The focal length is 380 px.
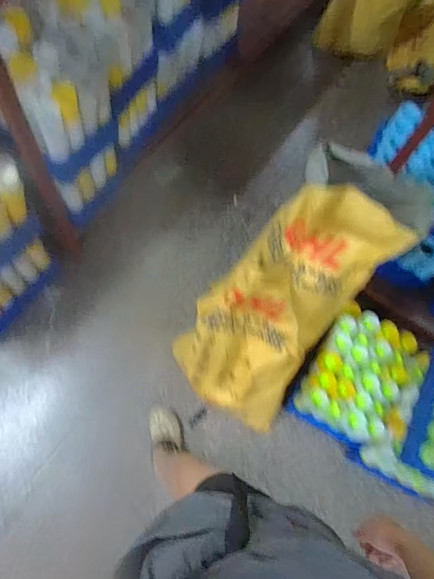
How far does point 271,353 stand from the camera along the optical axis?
1079mm

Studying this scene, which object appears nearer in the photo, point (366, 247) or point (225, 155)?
point (366, 247)

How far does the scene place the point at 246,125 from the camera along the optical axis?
1806mm

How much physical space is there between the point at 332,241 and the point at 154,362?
71.7cm

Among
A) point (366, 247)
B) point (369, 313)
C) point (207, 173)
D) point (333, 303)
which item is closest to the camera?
point (366, 247)

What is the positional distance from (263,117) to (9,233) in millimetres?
1295

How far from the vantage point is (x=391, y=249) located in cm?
99.7

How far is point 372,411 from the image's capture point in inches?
44.80

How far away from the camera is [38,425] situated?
1.202 metres

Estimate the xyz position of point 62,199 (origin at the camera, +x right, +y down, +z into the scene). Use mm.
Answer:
(-481, -275, 1171)

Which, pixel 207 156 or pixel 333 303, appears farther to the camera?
pixel 207 156

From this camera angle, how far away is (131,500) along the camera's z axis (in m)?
1.146

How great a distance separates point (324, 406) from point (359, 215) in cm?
57.7

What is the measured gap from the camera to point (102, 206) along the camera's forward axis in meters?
1.410

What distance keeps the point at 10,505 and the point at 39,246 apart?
0.834 m

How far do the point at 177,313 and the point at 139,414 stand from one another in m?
0.391

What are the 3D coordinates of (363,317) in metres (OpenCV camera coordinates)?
(0.484, 0.098, 1.271)

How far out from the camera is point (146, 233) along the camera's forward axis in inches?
58.78

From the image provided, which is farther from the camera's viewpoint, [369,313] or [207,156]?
[207,156]

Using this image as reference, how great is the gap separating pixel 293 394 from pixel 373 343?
0.998ft

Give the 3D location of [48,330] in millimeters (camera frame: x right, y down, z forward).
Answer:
(-605, 150, 1308)

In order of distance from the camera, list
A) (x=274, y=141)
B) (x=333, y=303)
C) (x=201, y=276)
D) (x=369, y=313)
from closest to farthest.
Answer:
(x=333, y=303) < (x=369, y=313) < (x=201, y=276) < (x=274, y=141)

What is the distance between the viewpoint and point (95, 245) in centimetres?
142.2
